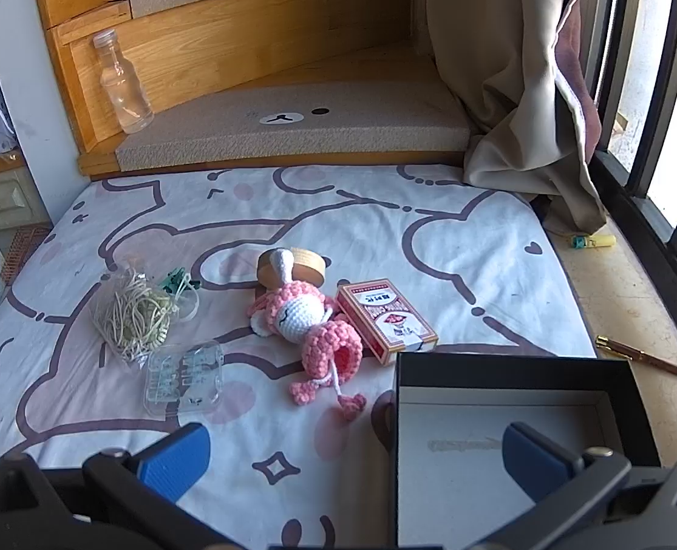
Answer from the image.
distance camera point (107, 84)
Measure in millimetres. Depth: 617mm.
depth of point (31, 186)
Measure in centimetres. I'd say 74.4cm.
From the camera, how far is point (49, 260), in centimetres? 53.7cm or so.
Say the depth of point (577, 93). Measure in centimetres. 49.3cm.
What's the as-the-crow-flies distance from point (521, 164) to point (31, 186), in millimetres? The distance is about 878mm.
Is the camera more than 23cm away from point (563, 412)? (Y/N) Y.
